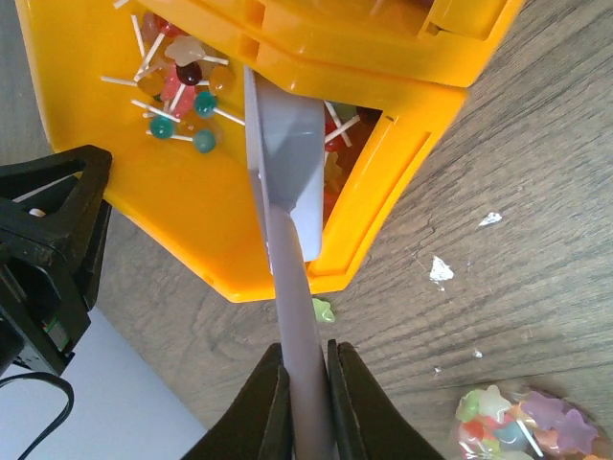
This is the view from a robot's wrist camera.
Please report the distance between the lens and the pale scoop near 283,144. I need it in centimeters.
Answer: ~11.9 cm.
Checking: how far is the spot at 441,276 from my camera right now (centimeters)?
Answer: ~20.6 cm.
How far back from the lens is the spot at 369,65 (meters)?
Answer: ~0.109 m.
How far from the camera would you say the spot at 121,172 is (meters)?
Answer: ~0.205 m.
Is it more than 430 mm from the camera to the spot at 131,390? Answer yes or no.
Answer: Yes.
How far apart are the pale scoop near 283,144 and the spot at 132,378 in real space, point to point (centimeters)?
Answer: ~60.2 cm.
